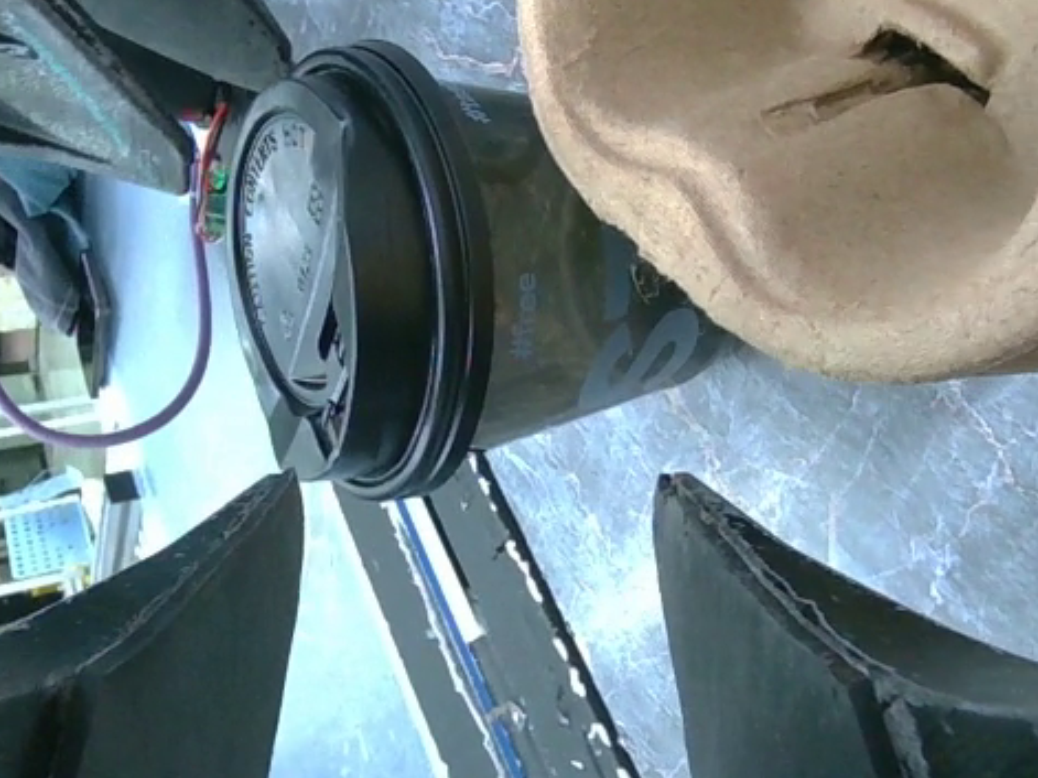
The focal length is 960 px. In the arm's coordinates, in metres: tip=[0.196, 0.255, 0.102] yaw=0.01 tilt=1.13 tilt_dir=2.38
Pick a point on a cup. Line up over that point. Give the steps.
Cup: pixel (530, 316)
Going straight down, the gripper lands at: (857, 411)
Offset right in the image ≈ -0.018 m
Offset up in the image ≈ 0.024 m
Image right, in the arm's axes = (cos(yaw), sin(yaw)) = (cos(0.01), sin(0.01)) = (1.000, 0.010)
Image up, in the arm's axes = (-sin(yaw), cos(yaw)) = (-0.010, 1.000)
Move = offset right × image right + offset up × image up = -0.018 × (1.000, 0.010) + 0.024 × (-0.010, 1.000) = (-0.018, 0.024) m
Target = tip + move = (0.196, 0.255) + (-0.018, 0.024) = (0.178, 0.279) m
Length of the move = √((-0.018)² + 0.024²) = 0.030 m
Lined up already (within 0.02 m)? 0.030 ≥ 0.02, so no
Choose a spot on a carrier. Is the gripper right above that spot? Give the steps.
Carrier: pixel (924, 95)
Going straight down, the gripper lands at: (857, 411)
Offset right in the image ≈ 0.038 m
Offset up in the image ≈ 0.060 m
Image right, in the arm's axes = (cos(yaw), sin(yaw)) = (cos(0.01), sin(0.01)) = (1.000, 0.010)
Image up, in the arm's axes = (-sin(yaw), cos(yaw)) = (-0.010, 1.000)
Move = offset right × image right + offset up × image up = 0.038 × (1.000, 0.010) + 0.060 × (-0.010, 1.000) = (0.037, 0.060) m
Target = tip + move = (0.196, 0.255) + (0.037, 0.060) = (0.233, 0.315) m
Length of the move = √(0.037² + 0.060²) = 0.070 m
Lined up (within 0.02 m)? 0.070 ≥ 0.02, so no
